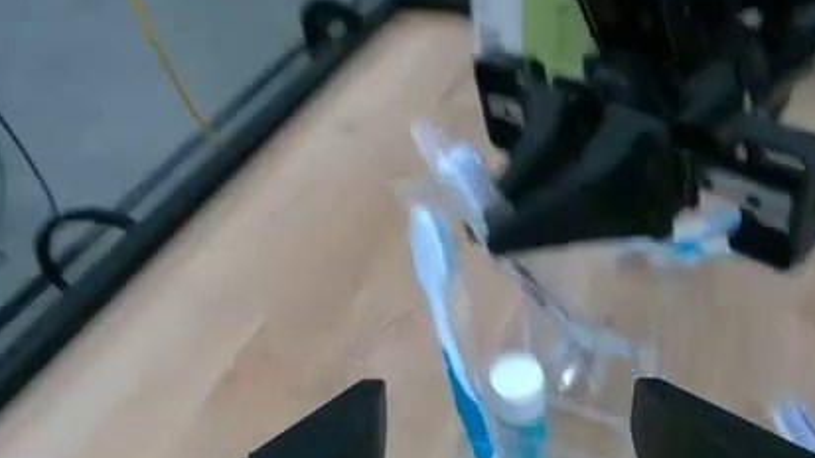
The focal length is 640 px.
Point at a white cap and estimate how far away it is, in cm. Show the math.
Position in the image: (518, 381)
Opposite edges: (516, 352), (516, 423)
Apparent size = 423 - 352 = 71 px
Actual size ~ 2.9 cm
Depth = focal length * actual size / apparent size = 640 * 2.9 / 71 = 26.1 cm
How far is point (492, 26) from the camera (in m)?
0.548
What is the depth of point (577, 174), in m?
0.251
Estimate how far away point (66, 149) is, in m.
2.085
